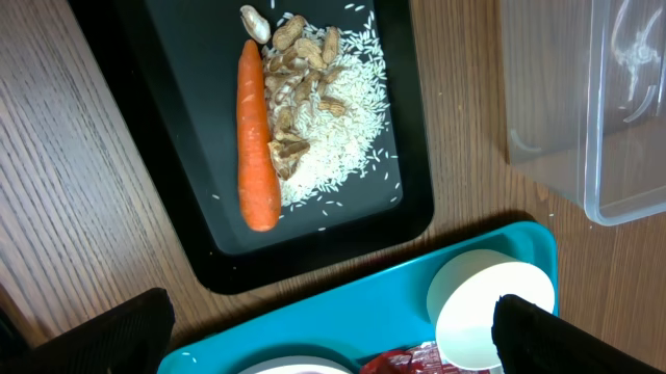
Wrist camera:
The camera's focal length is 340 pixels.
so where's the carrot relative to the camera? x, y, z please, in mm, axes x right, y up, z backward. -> -54, 8, -242
